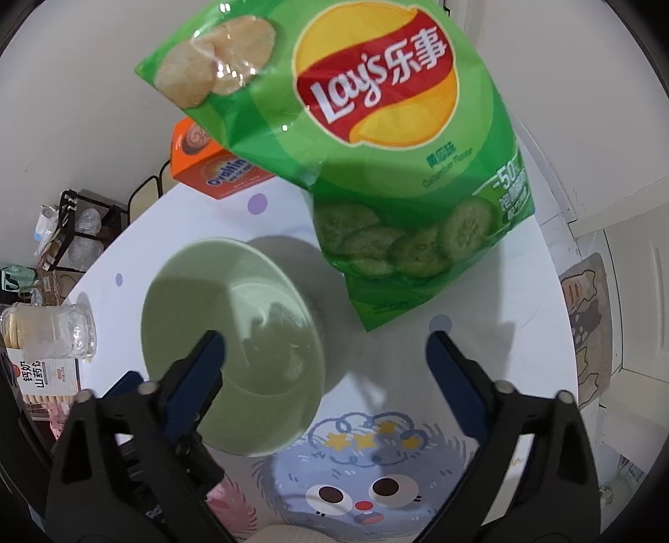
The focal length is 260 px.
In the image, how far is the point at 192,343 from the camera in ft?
0.508

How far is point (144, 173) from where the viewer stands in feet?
2.531

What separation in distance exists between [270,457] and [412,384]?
12.8cm

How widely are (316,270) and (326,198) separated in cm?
8.7

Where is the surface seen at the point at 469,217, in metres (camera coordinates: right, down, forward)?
(0.057, -0.018, 0.088)

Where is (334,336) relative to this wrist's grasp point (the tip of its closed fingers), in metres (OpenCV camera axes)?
(0.006, 0.009, 0.029)

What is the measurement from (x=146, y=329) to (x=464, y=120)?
0.624 feet

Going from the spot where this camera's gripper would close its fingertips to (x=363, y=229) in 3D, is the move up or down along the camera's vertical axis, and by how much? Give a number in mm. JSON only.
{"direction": "up", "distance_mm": 49}

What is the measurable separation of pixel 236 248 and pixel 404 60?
0.107 m

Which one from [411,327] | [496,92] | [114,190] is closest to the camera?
[496,92]

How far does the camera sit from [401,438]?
0.461 feet

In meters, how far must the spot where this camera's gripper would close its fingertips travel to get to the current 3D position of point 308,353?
0.040

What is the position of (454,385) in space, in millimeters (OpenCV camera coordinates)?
(48, 44, 78)

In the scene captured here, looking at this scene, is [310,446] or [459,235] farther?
[310,446]

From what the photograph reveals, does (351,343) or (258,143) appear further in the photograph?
(351,343)

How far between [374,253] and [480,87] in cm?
8.1

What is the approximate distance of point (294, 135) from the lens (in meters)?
0.076

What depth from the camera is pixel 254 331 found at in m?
0.171

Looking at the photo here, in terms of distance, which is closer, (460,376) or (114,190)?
(460,376)

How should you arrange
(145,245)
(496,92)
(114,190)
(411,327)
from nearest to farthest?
(496,92) → (411,327) → (145,245) → (114,190)

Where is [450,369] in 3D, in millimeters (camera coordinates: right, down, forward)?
(47, 40, 82)

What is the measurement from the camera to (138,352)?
20.1 centimetres

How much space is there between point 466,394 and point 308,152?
3.79 inches

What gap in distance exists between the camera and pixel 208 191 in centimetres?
16.9

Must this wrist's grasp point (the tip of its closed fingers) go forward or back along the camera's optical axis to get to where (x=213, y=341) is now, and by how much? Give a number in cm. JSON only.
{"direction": "back", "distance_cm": 3.4}

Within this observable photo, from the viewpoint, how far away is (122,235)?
0.220 metres

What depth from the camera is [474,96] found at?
2.67 inches
